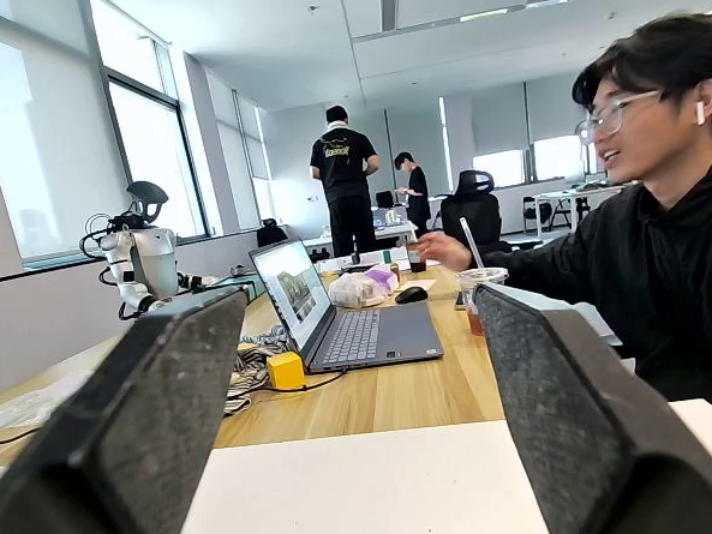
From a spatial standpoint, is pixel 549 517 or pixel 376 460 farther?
pixel 376 460

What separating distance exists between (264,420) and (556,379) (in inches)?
20.92

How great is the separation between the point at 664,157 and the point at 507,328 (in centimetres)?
69.8

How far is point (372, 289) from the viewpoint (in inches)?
42.23

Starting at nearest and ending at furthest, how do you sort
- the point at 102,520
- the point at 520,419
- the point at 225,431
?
the point at 102,520
the point at 520,419
the point at 225,431

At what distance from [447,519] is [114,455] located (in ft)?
1.077

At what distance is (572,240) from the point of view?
80.7 centimetres

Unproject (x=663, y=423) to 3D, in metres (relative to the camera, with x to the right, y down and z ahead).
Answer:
(0.043, 0.022, 0.050)

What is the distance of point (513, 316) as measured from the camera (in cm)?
7.9

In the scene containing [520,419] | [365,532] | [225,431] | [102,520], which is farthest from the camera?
[225,431]

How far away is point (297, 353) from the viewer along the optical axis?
25.72 inches

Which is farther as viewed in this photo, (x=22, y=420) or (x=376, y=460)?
(x=22, y=420)

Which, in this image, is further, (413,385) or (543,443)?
(413,385)

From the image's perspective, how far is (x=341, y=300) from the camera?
41.31 inches

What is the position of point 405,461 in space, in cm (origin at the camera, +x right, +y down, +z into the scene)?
(5.2, 20.5, 37.5)

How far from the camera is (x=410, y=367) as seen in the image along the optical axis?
2.032 ft

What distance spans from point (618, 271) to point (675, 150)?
0.735ft

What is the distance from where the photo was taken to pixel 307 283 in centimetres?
90.2

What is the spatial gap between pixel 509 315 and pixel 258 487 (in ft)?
1.262

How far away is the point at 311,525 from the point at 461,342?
18.11 inches

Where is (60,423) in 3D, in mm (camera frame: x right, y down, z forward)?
(-42, 22, 52)

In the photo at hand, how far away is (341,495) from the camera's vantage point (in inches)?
13.47

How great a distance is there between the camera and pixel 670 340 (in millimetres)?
616
